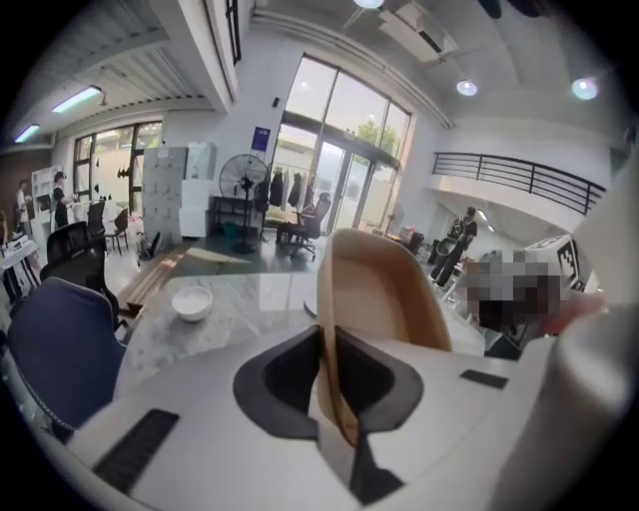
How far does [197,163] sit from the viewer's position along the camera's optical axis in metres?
1.92

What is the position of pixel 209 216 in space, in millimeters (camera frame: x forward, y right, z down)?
(2344, -2052, -702)

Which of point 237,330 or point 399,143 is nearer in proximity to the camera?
point 237,330

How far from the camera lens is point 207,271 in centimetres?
155.4

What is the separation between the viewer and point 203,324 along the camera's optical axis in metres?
0.29

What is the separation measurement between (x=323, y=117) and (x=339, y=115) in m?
0.47

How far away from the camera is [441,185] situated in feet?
12.50

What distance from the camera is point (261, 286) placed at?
0.48 metres

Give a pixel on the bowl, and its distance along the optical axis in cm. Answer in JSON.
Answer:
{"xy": [190, 300], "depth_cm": 28.8}

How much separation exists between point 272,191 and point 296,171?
70.1 cm

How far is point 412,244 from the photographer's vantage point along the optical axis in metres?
4.12

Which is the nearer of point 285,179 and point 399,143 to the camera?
point 285,179

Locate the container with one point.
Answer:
[384,290]

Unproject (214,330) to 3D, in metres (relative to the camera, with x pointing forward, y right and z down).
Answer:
(0.290, -0.253, 0.181)

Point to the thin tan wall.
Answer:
(332,379)

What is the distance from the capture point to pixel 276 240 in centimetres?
306.7

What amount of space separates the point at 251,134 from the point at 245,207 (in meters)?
1.61

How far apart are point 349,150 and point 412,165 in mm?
2201

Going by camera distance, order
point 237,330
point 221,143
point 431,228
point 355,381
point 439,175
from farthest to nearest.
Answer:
point 431,228 > point 439,175 > point 221,143 > point 237,330 > point 355,381

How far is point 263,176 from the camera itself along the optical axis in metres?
2.71
